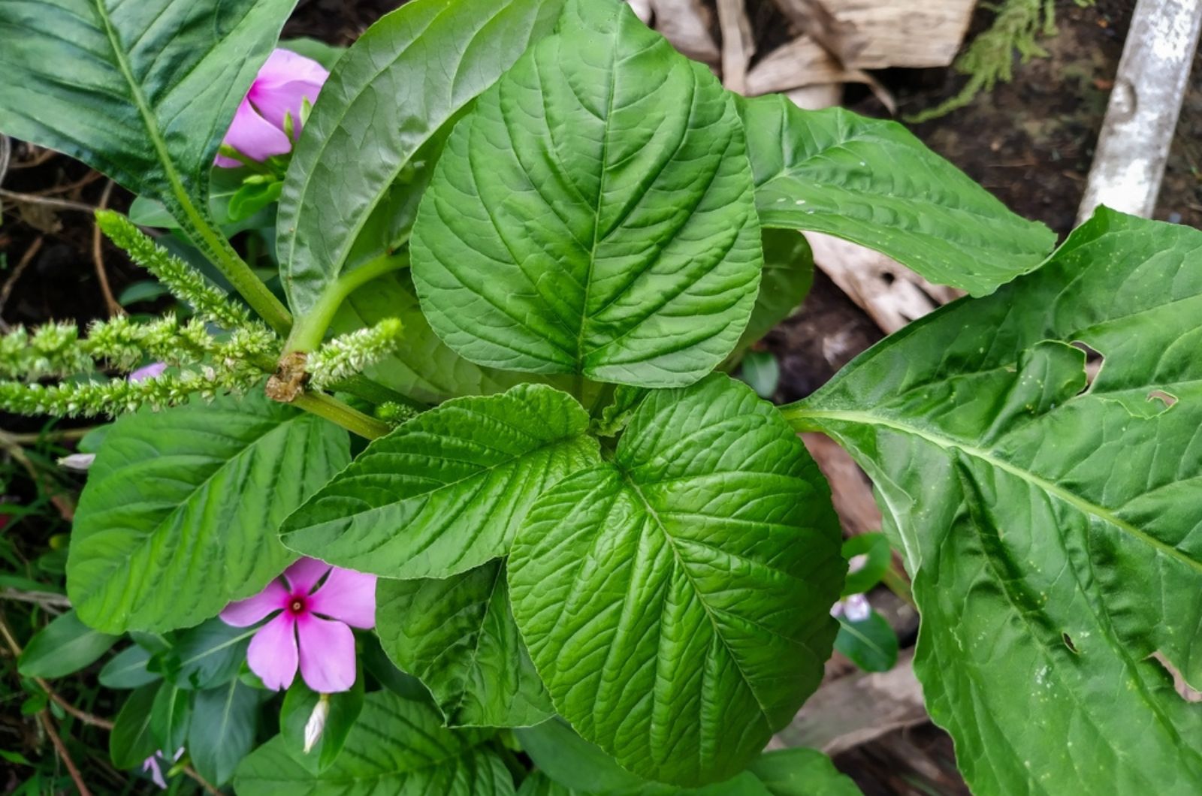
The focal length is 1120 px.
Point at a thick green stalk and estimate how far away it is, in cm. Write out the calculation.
Position in the image: (336, 298)
Edge pixels: (284, 350), (406, 251)
Size in the image = √((406 − 284)² + (350 − 251)²) = 157 px
Actual size ≈ 4.0 cm
Depth = focal length × actual size ÷ size in the image = 1120 × 4.0 ÷ 157 = 28.5 cm
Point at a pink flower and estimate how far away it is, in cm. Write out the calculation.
Position in the image: (306, 625)
Edge pixels: (250, 666), (374, 577)
Size in the image = √((374 − 250)² + (666 − 577)²) = 153 px
Actual size ≈ 4.4 cm
Depth = focal length × actual size ÷ size in the image = 1120 × 4.4 ÷ 153 = 32.2 cm
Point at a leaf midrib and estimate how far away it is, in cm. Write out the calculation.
Position in the image: (696, 592)
Edge pixels: (614, 464), (771, 729)
Size in the image = √((771 − 614)² + (729 − 464)²) = 308 px
Actual size ≈ 7.2 cm
Depth = focal length × actual size ÷ size in the image = 1120 × 7.2 ÷ 308 = 26.2 cm
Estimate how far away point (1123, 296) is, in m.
0.288
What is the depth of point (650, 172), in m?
0.260
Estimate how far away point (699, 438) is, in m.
0.265
